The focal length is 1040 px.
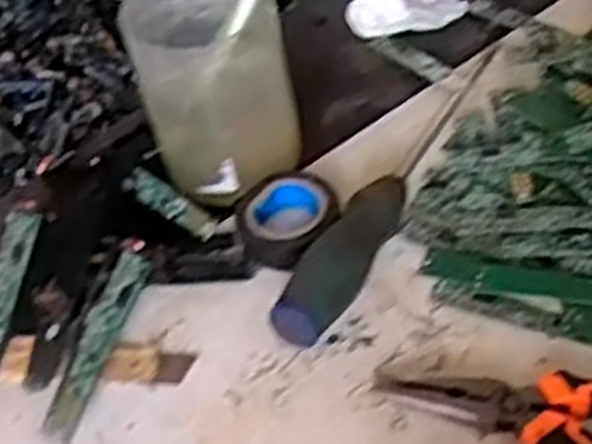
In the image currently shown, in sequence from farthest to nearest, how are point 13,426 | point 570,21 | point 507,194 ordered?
1. point 570,21
2. point 507,194
3. point 13,426

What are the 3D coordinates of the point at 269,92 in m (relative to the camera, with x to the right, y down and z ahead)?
(-0.013, -0.064, 0.516)

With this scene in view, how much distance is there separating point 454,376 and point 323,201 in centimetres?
11.6

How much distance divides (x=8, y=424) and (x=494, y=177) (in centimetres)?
25.3

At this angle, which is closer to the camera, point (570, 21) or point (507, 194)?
point (507, 194)

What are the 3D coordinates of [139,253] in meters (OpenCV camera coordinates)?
(-0.072, 0.015, 0.485)

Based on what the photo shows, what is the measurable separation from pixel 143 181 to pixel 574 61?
240mm

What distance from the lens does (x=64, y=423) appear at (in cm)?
42.5

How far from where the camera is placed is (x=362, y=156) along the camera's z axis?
0.55 m

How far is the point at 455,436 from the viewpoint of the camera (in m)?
0.42

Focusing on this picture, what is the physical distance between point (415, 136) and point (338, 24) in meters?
0.12

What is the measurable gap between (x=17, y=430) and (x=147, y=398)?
55mm

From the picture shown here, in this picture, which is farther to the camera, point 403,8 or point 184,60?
point 403,8

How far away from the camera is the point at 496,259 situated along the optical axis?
1.575 feet

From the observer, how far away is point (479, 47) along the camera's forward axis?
0.60 m

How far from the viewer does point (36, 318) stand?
0.48 m

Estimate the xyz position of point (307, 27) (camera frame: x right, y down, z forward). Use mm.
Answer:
(7, -116, 622)

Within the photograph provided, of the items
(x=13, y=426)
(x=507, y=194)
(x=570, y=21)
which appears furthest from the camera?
(x=570, y=21)

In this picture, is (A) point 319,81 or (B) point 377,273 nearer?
(B) point 377,273

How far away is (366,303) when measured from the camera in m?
0.48

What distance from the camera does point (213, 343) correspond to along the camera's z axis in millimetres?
469

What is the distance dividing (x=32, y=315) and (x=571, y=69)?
307mm

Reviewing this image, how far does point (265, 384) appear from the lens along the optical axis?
0.45 m
